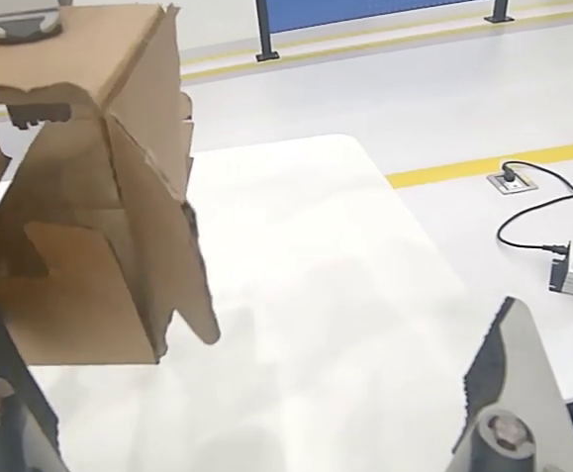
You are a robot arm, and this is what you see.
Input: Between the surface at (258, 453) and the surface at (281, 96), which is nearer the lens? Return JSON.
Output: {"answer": "surface at (258, 453)"}
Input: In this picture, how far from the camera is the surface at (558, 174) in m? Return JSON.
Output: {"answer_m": 1.64}
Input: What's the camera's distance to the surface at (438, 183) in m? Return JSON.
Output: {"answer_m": 1.67}
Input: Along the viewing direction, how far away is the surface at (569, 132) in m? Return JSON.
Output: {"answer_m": 1.86}
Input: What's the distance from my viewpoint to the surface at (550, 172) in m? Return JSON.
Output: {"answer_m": 1.65}
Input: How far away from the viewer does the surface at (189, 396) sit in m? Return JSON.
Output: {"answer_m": 0.32}
